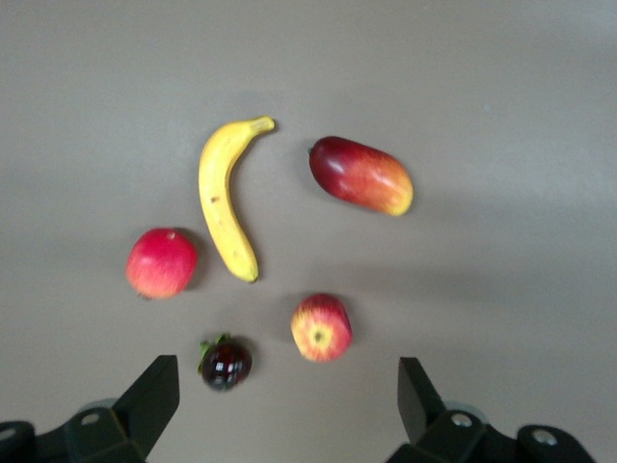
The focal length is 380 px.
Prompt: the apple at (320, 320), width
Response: roughly 62 millimetres

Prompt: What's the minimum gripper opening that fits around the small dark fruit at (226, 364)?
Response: Best guess: 58 millimetres.

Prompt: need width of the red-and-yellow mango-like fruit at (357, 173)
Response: 60 millimetres, roughly.

